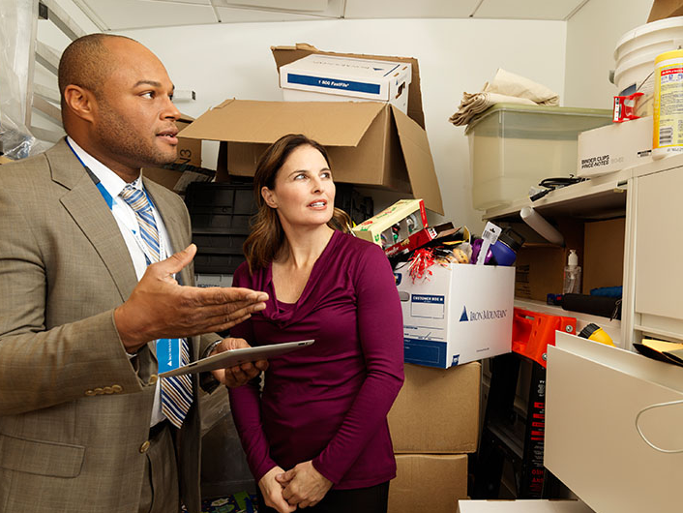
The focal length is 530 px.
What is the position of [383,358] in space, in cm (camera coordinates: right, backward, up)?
(11, -136, -26)

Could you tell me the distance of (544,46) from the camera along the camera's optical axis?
8.78ft

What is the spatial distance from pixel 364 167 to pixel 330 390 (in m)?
0.99

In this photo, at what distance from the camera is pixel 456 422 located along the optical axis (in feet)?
5.85

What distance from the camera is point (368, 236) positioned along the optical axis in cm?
172

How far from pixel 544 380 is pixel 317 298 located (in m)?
0.83

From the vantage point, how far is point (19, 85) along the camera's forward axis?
5.00ft

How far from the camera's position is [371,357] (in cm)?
137

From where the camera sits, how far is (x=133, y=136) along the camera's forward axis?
4.08ft

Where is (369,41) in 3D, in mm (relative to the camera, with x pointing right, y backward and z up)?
(149, -2766, 1089)

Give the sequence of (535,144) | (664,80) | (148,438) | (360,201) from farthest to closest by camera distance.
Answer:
(360,201) > (535,144) > (148,438) > (664,80)

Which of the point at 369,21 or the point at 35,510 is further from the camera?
the point at 369,21

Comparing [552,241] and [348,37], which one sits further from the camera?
[348,37]

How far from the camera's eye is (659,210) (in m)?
0.91

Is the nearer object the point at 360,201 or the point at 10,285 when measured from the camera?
the point at 10,285

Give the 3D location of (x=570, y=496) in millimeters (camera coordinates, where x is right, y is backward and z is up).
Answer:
(760, -1675, -796)

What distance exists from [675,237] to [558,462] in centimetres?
53

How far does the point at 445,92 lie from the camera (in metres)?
2.75

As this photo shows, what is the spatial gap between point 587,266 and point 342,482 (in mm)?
1250

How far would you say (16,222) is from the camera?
102 centimetres

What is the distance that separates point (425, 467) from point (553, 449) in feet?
2.47

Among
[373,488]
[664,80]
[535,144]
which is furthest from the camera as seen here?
[535,144]

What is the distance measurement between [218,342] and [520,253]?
1.53 metres
